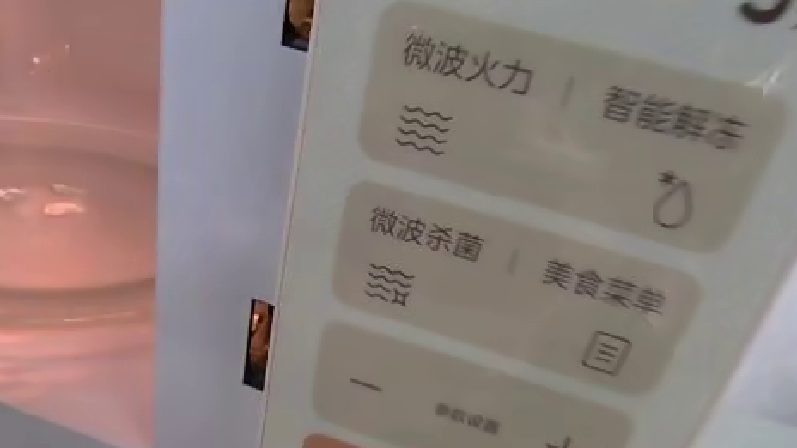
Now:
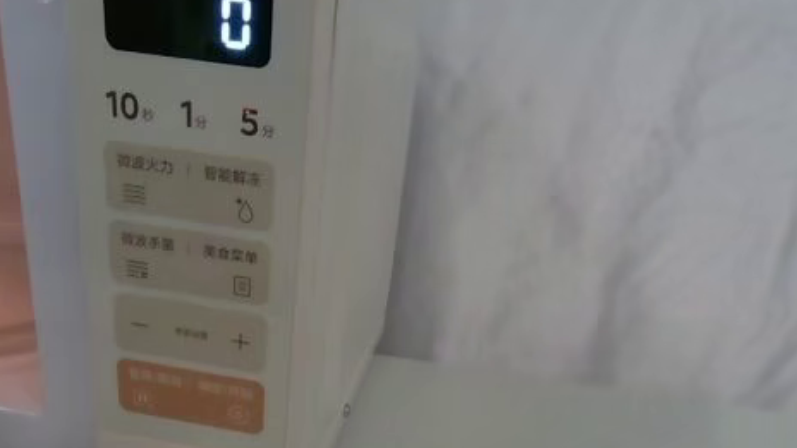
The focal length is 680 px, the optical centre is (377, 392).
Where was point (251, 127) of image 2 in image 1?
[773, 2]
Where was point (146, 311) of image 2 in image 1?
[387, 364]
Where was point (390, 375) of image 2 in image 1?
hidden
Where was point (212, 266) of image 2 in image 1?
[553, 305]
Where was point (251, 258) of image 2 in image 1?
[650, 302]
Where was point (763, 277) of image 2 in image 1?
out of view
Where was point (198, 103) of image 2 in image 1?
out of view
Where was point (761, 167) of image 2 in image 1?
out of view
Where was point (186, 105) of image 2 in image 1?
out of view
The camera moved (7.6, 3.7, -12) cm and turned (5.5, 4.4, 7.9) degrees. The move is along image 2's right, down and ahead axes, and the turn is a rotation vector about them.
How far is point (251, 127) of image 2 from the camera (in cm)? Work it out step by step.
Match in image 1: (773, 2)
Lens distortion: small
With the camera's turn undone = (773, 2) rotated by (-5.5, -4.4, -7.9) degrees = (641, 54)
Disparity in x = 641 - 251 = 390 px
Pixels from centre = 641 - 377 = 264 px
Depth = (focal length · move right - pixels from centre · move ahead) / disparity = (680 · 7.6 - 264 · (-12)) / 390 = (5168 - (-3168)) / 390 = 8336 / 390 = 21.4 cm
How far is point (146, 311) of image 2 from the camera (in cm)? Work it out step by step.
Match in image 1: (387, 364)
Lens distortion: small
With the camera's turn undone = (387, 364) rotated by (-5.5, -4.4, -7.9) degrees = (335, 432)
Disparity in x = 335 - 146 = 189 px
Pixels from centre = 335 - 377 = -42 px
Depth = (focal length · move right - pixels from centre · move ahead) / disparity = (680 · 7.6 - (-42) · (-12)) / 189 = (5168 - 504) / 189 = 4664 / 189 = 24.7 cm
